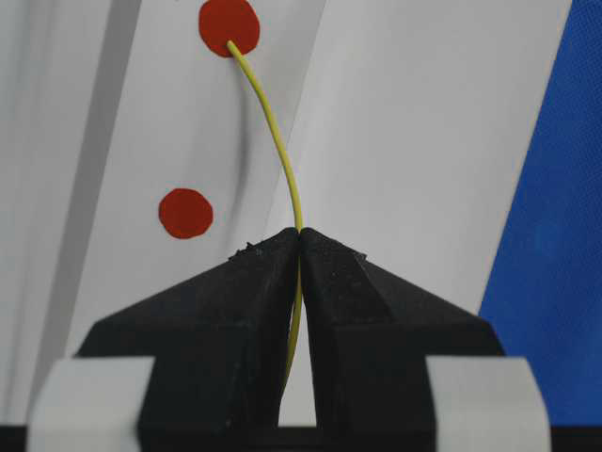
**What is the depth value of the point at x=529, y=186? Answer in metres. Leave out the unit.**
0.224

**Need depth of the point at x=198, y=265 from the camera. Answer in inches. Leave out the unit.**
7.6

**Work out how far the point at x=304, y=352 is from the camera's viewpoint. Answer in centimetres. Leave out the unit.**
22.1

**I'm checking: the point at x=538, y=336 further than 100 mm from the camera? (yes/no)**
yes

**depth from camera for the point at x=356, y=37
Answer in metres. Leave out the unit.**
0.207

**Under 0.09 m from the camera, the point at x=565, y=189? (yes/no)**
no

